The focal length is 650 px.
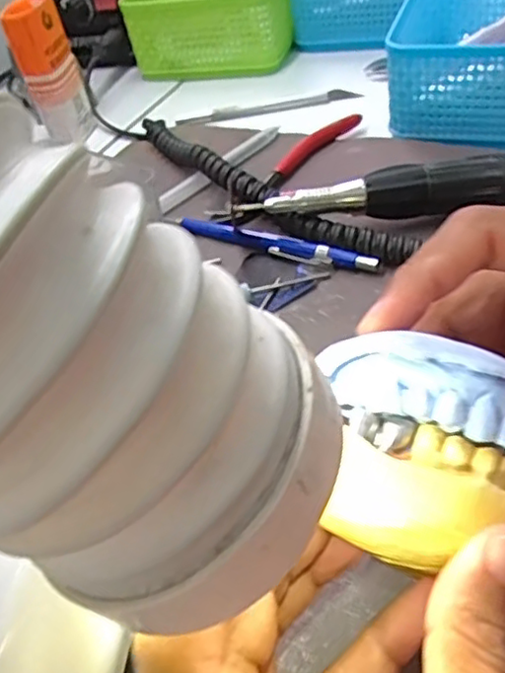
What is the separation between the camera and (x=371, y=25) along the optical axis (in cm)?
52.0

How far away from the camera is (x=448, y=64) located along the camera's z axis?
1.210 ft

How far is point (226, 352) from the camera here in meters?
0.099

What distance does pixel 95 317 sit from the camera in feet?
0.271

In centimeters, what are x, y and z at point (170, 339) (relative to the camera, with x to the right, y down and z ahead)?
(-1.1, 0.0, 9.0)

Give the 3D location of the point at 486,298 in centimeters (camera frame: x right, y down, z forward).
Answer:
(7.4, -1.2, 20.4)

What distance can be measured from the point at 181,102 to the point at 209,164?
0.194 meters

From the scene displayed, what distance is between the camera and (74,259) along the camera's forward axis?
0.273ft

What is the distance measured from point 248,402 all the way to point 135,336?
0.086ft

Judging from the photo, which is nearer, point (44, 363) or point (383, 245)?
point (44, 363)

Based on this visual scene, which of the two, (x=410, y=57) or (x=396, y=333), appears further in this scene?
(x=410, y=57)

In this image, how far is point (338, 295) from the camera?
0.320m

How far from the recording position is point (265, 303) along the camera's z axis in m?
0.323

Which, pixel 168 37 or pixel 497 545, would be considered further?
pixel 168 37

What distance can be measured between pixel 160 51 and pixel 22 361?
20.43 inches

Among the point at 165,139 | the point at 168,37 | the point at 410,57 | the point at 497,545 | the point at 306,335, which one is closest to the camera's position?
the point at 497,545

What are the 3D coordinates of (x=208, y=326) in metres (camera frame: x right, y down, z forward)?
(-0.007, -0.002, 0.099)

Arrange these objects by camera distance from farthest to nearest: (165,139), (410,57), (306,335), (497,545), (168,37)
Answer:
1. (168,37)
2. (165,139)
3. (410,57)
4. (306,335)
5. (497,545)

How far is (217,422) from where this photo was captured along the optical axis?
0.094 metres

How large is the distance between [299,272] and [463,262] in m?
0.162

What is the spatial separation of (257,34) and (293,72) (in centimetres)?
4.6

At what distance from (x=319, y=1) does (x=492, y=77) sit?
215 mm

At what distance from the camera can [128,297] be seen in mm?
87
